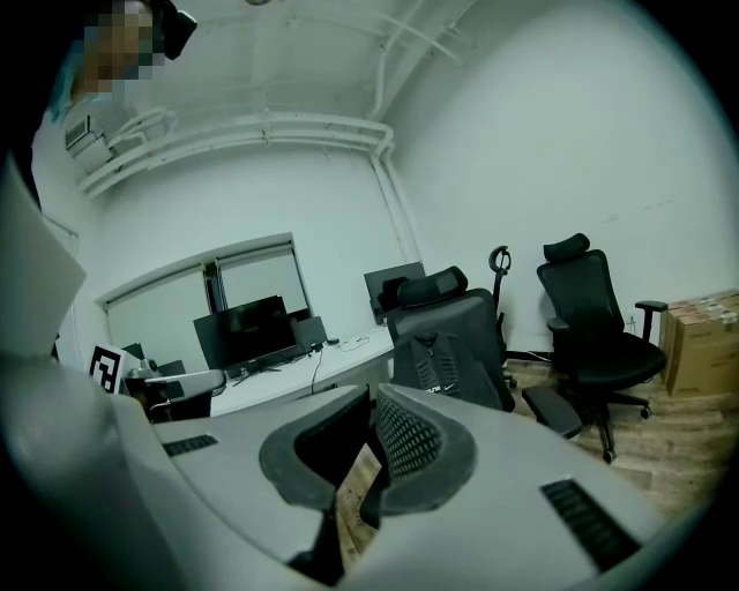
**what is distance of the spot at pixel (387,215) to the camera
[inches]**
Somewhere near 78.9in.

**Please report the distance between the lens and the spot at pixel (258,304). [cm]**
Roughly 106.2cm.

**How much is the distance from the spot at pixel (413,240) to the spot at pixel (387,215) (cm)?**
roughly 44.8cm

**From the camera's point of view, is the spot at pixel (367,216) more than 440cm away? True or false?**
false

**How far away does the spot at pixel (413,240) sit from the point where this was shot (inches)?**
Depth: 81.4in.

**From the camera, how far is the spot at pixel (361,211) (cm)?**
That's 185.1cm.

